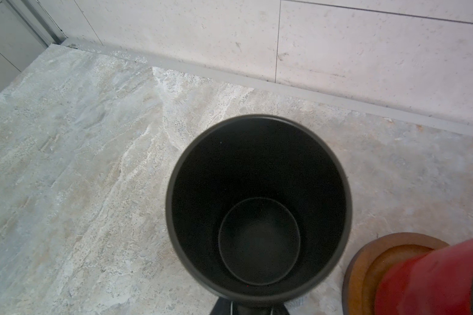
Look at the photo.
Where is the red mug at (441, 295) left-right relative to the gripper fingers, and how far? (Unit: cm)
About 8.6 cm to the right, I think.
